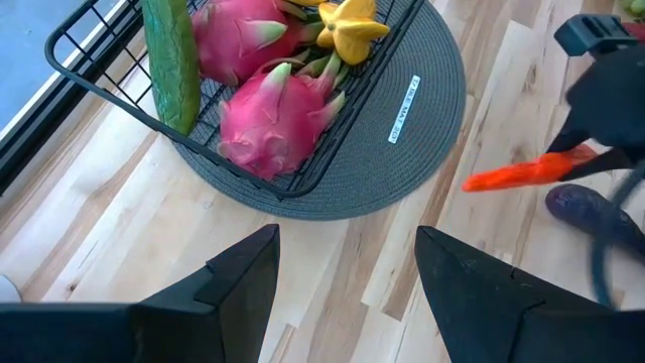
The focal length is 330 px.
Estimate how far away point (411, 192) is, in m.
0.361
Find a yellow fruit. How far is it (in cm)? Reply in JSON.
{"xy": [350, 31], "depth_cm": 32.7}
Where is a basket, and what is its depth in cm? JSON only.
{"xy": [104, 46], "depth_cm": 36.4}
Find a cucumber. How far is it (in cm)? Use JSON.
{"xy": [166, 18], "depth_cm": 26.8}
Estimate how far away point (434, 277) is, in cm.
9.3
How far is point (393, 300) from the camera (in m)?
0.326
